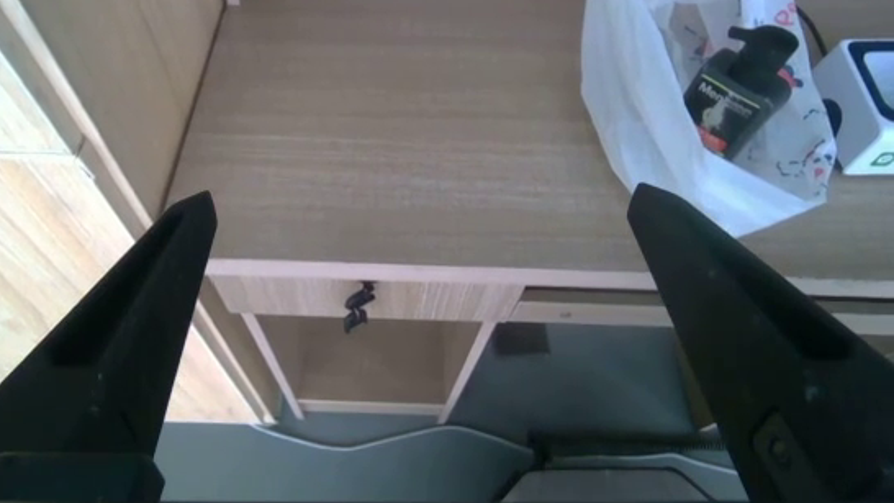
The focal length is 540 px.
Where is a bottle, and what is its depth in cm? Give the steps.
Location: (739, 89)
Edge pixels: (709, 60), (775, 109)
Span in pixels = sqrt((775 - 709)^2 + (109 - 60)^2) = 82 px
Physical span: about 6.1 cm
Depth = focal length * physical span / span in pixels = 540 * 6.1 / 82 = 40.2 cm
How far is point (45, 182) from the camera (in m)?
0.378
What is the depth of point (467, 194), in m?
0.479
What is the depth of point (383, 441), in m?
1.053
